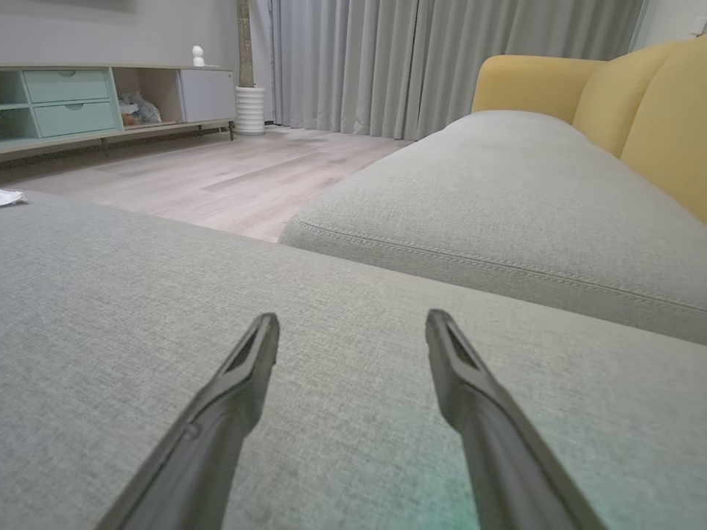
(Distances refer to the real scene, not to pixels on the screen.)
Input: how far away is point (577, 116) from point (548, 36)
Tell me briefly.
Output: From point (548, 36) to point (577, 116) it is 1.21 meters.
Input: Out of point (270, 487) and point (183, 41), which one is the farther away? Use a full sentence.
Output: When point (270, 487) and point (183, 41) are compared by camera distance, the farther is point (183, 41).
Input: Looking at this photo, what's the depth of point (539, 29)? Tell me briefly.
Output: The distance from the camera to point (539, 29) is 2.86 meters.
Input: Give me the depth of point (548, 36). Use a full sentence.
Output: In this image, the depth of point (548, 36) is roughly 2.86 meters.
Input: I wonder if point (431, 470) is further away from the camera than point (577, 116).
Output: no
Input: Tell me the distance between point (183, 41) and point (270, 487). Use a full sentence.
Output: Taking depth into account, point (183, 41) and point (270, 487) are 3.36 meters apart.
Input: depth of point (631, 305)
Tell me briefly.
Output: Point (631, 305) lies at roughly 0.33 meters from the camera.
